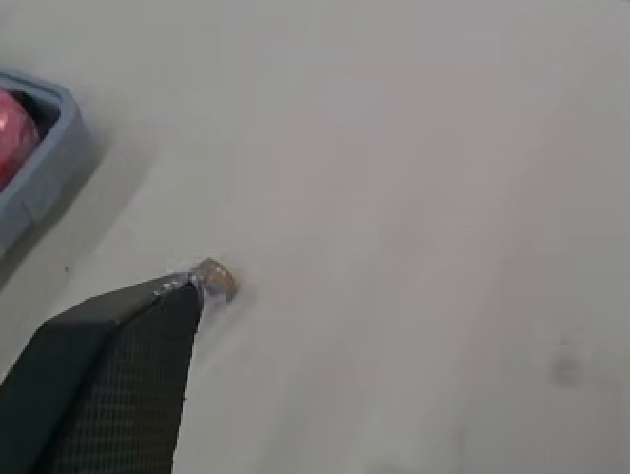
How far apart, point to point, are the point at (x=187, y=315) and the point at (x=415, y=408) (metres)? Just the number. 0.107
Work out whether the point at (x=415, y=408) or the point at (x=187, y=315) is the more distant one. point at (x=415, y=408)
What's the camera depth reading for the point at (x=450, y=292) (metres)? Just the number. 0.206
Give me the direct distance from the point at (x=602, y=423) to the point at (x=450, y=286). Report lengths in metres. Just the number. 0.055
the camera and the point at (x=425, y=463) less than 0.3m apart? yes
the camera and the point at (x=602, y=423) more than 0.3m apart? no
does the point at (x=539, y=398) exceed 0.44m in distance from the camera no
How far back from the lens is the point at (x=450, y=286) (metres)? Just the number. 0.207
